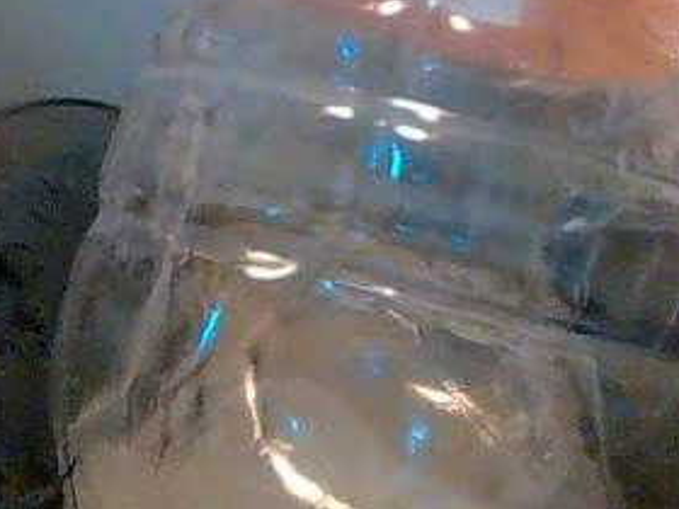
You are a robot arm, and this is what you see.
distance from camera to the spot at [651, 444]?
7.1cm.
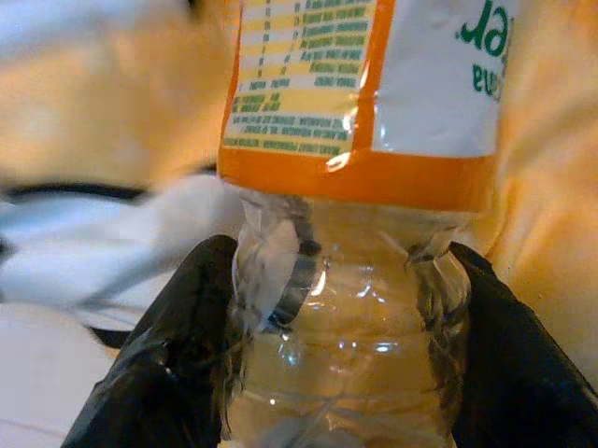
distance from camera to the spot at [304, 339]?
6.7cm.
